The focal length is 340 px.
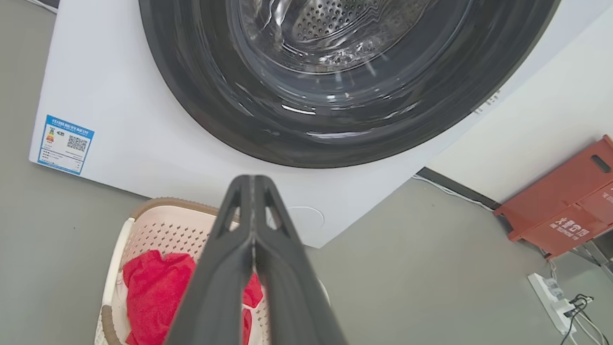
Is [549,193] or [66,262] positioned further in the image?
[549,193]

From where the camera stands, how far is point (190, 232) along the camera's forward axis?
1.807 feet

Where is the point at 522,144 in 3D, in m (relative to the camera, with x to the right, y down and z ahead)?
(0.928, -0.125, 1.613)

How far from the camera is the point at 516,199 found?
1.887 meters

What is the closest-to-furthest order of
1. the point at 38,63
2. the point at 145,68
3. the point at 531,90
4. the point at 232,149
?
the point at 145,68 < the point at 232,149 < the point at 38,63 < the point at 531,90

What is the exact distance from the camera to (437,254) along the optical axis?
4.179ft

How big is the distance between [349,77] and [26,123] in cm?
59.2

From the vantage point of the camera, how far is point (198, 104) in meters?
0.466

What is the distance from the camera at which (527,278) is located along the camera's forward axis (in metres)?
1.656

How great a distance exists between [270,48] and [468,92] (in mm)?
297

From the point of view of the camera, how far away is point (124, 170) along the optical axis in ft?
1.810

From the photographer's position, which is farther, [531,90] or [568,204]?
[568,204]

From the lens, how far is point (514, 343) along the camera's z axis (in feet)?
3.972

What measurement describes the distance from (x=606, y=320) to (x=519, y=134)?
115.2 centimetres

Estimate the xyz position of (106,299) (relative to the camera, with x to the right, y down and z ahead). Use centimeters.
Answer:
(-21.6, 13.8, 35.0)

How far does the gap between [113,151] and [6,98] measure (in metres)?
0.287

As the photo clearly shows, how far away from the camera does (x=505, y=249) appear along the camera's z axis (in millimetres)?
1721
